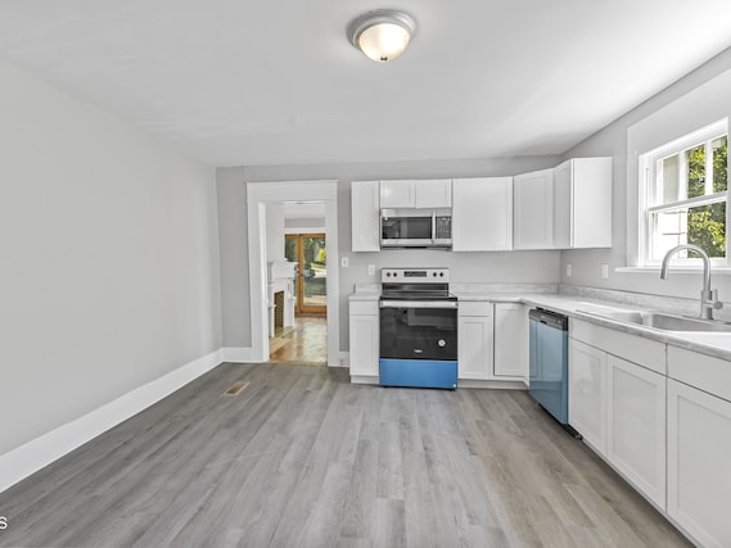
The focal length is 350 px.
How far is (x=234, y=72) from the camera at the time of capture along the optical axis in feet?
6.66

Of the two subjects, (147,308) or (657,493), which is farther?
(147,308)

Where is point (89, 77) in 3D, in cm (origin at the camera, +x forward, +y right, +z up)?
(204, -168, 119)

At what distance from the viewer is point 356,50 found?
1.86 m

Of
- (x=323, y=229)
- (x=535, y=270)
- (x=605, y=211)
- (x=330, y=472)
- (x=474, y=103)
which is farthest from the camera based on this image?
(x=323, y=229)

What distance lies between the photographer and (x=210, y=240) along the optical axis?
3940 millimetres

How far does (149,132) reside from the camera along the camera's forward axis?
9.58ft

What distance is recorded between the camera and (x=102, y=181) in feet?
8.15

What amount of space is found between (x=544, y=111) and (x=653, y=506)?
2526 millimetres

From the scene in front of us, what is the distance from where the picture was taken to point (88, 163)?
7.74 feet

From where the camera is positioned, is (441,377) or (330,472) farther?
(441,377)

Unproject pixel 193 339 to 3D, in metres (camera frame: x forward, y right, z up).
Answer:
(3.59, -1.82, -0.69)

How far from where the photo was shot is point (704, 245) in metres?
2.29

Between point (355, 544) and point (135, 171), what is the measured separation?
10.0 feet

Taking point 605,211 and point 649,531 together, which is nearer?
point 649,531

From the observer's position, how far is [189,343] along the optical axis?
3.52 m

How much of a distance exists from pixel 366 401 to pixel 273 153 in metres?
2.61

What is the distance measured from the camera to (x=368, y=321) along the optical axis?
3448 mm

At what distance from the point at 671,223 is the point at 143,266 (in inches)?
160

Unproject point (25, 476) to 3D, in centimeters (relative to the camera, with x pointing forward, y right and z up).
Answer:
(191, -196, -117)

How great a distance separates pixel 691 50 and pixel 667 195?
3.19 feet

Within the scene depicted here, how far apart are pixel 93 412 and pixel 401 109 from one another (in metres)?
3.11

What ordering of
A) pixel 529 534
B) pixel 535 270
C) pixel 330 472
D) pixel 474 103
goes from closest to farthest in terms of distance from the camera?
pixel 529 534 → pixel 330 472 → pixel 474 103 → pixel 535 270
